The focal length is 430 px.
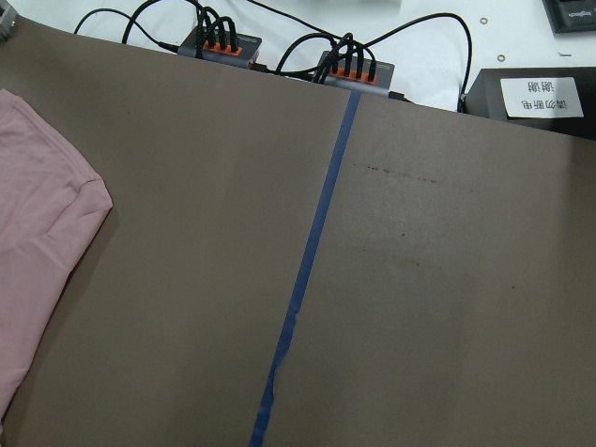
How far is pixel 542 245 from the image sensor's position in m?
0.378

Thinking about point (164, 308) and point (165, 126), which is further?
point (165, 126)

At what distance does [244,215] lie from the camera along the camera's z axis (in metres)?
0.397

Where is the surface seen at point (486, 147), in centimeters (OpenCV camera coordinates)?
(17.8, -7.1, 40.9)

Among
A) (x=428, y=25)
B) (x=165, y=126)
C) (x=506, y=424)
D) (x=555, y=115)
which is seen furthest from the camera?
(x=428, y=25)

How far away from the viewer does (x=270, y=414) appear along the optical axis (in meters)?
0.343

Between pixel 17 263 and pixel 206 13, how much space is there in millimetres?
340

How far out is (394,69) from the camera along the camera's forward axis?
55.6cm

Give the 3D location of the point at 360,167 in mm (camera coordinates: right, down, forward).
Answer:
(59, -53, 407)

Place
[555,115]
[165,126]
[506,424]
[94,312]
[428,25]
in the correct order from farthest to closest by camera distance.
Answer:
[428,25]
[555,115]
[165,126]
[94,312]
[506,424]

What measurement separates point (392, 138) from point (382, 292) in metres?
0.149

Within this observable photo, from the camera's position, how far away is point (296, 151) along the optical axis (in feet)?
1.363

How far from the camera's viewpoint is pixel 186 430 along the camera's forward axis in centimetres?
34.2

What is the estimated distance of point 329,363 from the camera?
13.91 inches

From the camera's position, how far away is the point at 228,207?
1.312ft

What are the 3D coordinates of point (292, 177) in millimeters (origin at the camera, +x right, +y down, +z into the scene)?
(-5, -43, 407)

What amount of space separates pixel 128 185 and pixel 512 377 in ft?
1.227

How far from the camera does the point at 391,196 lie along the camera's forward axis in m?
0.397

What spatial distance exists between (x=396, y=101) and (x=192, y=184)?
0.703 ft

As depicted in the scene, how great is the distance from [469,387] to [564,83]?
348 mm

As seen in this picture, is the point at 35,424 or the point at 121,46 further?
the point at 121,46

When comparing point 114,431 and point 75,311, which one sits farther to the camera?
point 75,311

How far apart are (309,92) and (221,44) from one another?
0.171 m
